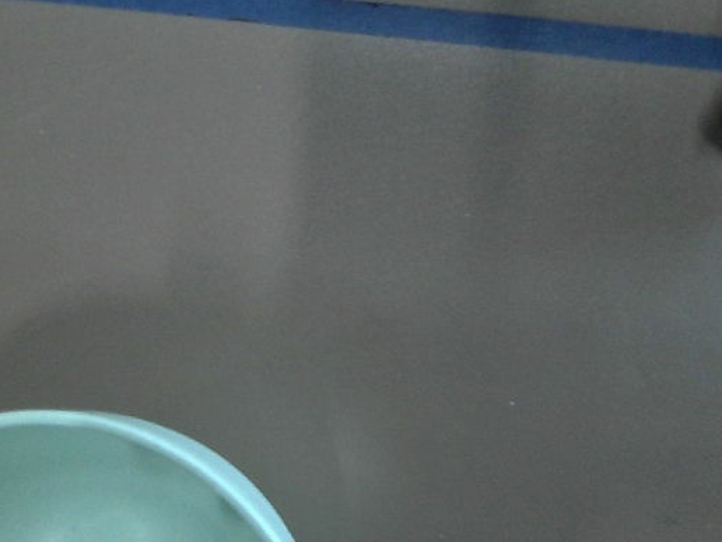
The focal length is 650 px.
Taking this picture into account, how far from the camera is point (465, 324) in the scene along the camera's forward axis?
198 mm

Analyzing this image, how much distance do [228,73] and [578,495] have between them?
0.549ft

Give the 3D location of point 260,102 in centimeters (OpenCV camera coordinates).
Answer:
(-3.1, -5.2, 20.2)

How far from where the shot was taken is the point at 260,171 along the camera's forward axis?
201 mm

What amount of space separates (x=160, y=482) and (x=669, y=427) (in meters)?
0.152

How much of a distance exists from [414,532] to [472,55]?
146 mm

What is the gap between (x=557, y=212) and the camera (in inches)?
7.75

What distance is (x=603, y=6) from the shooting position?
19.8cm

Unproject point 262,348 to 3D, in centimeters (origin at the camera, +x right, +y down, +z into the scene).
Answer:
(-3.1, 2.4, 20.0)

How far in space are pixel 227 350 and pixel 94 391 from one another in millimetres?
45

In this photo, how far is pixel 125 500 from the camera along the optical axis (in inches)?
7.45

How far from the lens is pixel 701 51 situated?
0.196 m

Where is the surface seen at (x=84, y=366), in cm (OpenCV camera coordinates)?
(-8.8, 3.0, 20.3)

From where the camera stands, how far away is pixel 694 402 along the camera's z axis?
0.194 metres

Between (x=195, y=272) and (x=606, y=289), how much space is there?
4.94 inches

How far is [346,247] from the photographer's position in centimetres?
20.0

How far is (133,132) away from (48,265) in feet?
0.167

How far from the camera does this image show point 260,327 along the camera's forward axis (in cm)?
20.0
